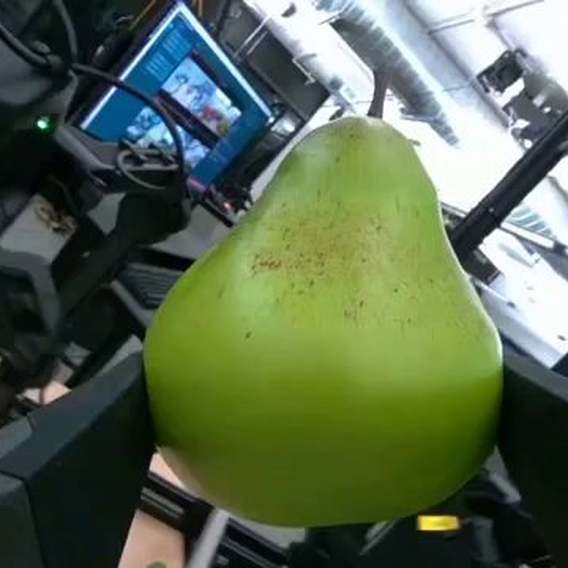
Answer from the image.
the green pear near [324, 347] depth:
8.3 centimeters.
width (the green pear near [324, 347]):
6.3 centimeters.
